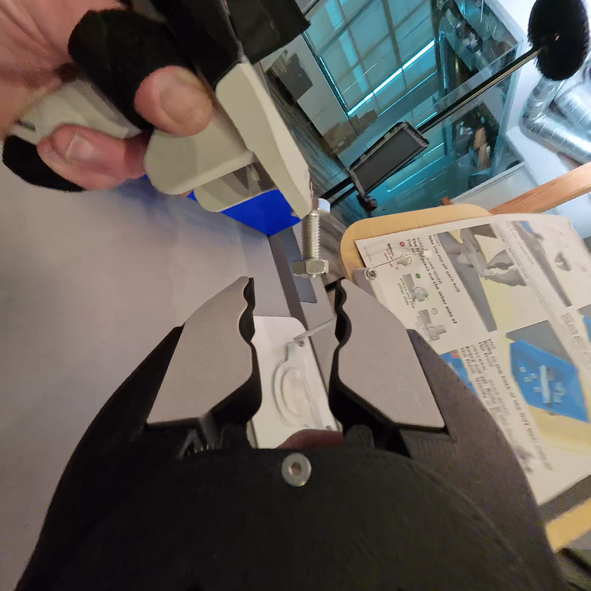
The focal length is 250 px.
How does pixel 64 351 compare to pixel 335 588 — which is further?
pixel 64 351

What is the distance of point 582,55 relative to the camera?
1138 mm

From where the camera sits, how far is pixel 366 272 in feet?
0.82

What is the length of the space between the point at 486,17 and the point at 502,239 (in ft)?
15.97

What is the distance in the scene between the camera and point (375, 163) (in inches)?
46.07

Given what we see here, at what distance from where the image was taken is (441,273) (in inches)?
11.23

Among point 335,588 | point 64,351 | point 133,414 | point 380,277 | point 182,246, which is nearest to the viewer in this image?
point 335,588

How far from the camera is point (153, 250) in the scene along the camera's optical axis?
268 millimetres

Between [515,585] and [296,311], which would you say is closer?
[515,585]

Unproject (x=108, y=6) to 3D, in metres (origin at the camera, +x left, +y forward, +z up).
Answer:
(0.060, 0.079, 0.092)

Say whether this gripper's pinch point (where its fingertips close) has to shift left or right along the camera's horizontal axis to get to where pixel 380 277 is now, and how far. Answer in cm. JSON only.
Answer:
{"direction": "right", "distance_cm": 9.1}

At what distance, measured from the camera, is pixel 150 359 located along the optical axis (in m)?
0.08

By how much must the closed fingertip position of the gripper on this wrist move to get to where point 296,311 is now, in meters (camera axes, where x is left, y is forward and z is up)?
(-0.001, 0.314, -0.038)

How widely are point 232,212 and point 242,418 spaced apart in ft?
1.22

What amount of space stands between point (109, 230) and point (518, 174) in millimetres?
4514

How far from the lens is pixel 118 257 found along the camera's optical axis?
0.23 metres

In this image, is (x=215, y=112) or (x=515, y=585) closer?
(x=515, y=585)

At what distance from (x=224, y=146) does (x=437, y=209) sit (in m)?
0.31

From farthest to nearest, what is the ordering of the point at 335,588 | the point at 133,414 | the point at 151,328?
the point at 151,328 → the point at 133,414 → the point at 335,588

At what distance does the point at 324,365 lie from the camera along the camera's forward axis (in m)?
0.46

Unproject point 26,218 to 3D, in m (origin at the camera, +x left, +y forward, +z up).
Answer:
(0.206, 0.189, 0.059)

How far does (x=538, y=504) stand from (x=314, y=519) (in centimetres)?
30.5

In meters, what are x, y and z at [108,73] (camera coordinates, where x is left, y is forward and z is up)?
(0.062, 0.083, 0.074)

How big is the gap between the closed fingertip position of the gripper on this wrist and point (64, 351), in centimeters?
17.5

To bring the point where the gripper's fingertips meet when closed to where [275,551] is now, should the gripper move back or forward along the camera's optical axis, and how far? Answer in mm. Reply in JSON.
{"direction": "back", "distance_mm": 105}

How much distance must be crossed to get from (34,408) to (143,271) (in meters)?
0.14

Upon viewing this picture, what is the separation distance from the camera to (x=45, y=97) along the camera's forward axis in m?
0.11
